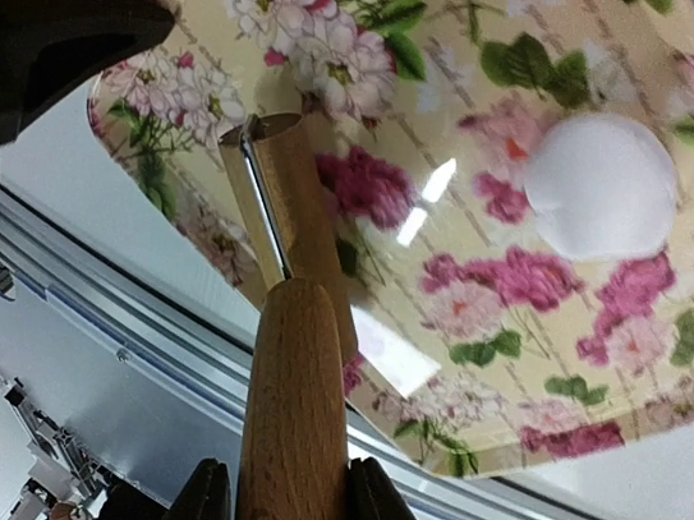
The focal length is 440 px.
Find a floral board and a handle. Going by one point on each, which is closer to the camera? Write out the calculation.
Floral board: pixel (430, 61), depth ≈ 12.9 cm
Handle: pixel (292, 498), depth ≈ 7.5 cm
Depths: 7.5 < 12.9
Closer: handle
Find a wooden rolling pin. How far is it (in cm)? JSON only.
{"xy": [283, 150], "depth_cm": 13.8}
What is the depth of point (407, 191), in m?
0.161
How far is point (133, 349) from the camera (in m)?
0.317
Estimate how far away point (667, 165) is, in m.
0.112
